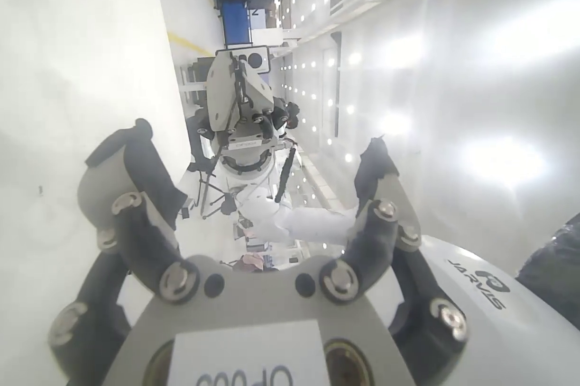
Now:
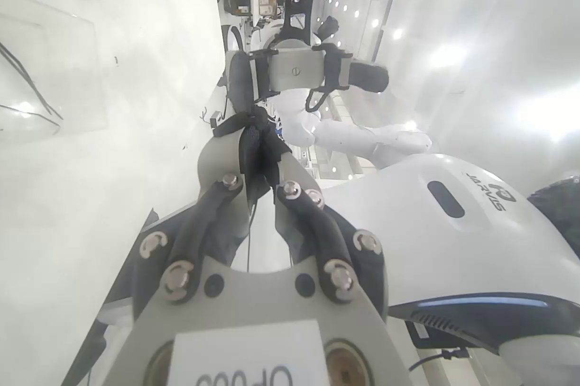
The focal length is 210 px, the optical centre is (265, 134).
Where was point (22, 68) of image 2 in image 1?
out of view
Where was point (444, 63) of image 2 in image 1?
[395, 130]
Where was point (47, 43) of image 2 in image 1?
out of view
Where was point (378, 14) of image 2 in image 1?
[331, 96]
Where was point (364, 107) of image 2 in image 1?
[339, 175]
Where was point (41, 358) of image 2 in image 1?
out of view
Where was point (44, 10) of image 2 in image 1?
out of view
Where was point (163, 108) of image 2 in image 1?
hidden
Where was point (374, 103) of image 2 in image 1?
[348, 172]
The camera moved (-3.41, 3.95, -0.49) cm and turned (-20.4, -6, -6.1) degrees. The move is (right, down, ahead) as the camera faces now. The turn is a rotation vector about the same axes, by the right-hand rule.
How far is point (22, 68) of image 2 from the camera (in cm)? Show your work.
In image 1: out of view, so can't triangulate
Estimated depth ≈ 16.8 cm
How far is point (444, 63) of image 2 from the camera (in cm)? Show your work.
In image 1: (395, 130)
Lens distortion: small
With the camera's turn undone = (395, 130) rotated by (20.4, 6, 6.1) degrees = (442, 66)
Shift in y = 66 − 63 = 3 px, too small to triangulate
Estimated depth ≈ 376.0 cm
